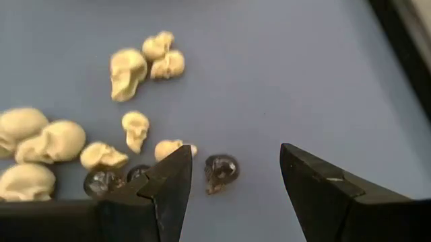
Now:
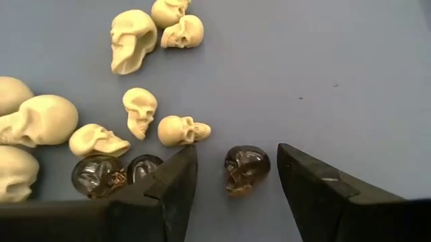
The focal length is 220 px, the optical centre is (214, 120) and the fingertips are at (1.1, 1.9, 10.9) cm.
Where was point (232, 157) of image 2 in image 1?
[209, 163]
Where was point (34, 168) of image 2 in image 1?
[51, 180]
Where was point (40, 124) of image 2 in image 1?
[58, 145]
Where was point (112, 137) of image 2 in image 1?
[114, 152]
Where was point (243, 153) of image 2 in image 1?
[218, 160]
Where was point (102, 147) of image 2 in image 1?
[106, 161]
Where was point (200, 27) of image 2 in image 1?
[181, 60]
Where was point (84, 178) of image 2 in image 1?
[94, 186]
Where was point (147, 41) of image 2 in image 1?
[140, 73]
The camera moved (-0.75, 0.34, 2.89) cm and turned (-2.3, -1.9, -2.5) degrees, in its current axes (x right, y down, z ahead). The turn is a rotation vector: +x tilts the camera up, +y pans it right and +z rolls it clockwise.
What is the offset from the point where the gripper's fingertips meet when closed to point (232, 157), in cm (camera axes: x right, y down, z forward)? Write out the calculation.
Same point in image 1: (209, 163)
Lens distortion: small
Without the rotation = (209, 163) rotated by (2.3, 1.9, 2.5) degrees = (215, 154)
Disparity in x = 215 - 232 = -17 px
Pixels from centre = 215 - 214 = 1 px
Depth = (focal length · move right - pixels from centre · move ahead) / disparity = (220 · (-0.75) - 1 · 2.89) / (-17) = (-165 - 2.89) / (-17) = -167.89 / (-17) = 9.9 cm
Right of the camera = (x - centre x) · depth / focal length = (232 - 214) · 9.9 / 220 = 0.8 cm
Down from the camera = (y - centre y) · depth / focal length = (157 - 120) · 9.9 / 220 = 1.7 cm
Offset = (right, down, depth) - fingertips = (0.8, 1.7, 9.9) - (1.1, 1.9, 10.9) = (-0.3, -0.2, -1.0) cm
Between the fingers? yes
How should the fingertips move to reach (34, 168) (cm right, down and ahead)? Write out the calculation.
Same point in image 1: (51, 180)
Lens distortion: small
Without the rotation = (51, 180) rotated by (2.3, 1.9, 2.5) degrees = (61, 163)
Disparity in x = 61 - 34 = 27 px
Pixels from centre = 61 - 214 = -153 px
Depth = (focal length · move right - pixels from centre · move ahead) / disparity = (220 · (-0.75) - (-153) · 2.89) / 27 = (-165 - (-442.17)) / 27 = 277.17 / 27 = 10.3 cm
Right of the camera ≈ -8.6 cm
Down from the camera ≈ 2.3 cm
Offset = (right, down, depth) - fingertips = (-8.6, 2.3, 10.3) - (1.1, 1.9, 10.9) = (-9.7, 0.4, -0.6) cm
Between the fingers? no
